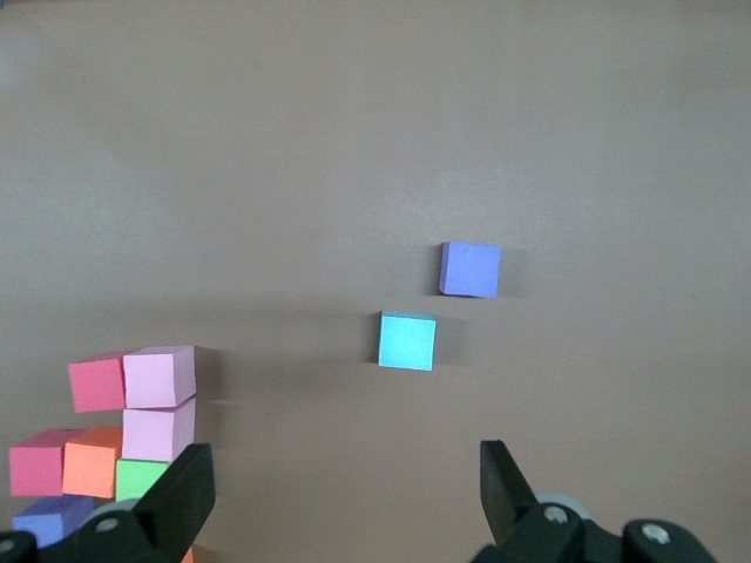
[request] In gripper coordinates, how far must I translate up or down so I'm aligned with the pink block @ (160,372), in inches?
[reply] 3.3 inches down.
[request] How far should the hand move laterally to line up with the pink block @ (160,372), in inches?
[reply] 9.4 inches left.
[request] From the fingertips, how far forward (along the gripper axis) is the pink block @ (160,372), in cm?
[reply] Approx. 35.4 centimeters.
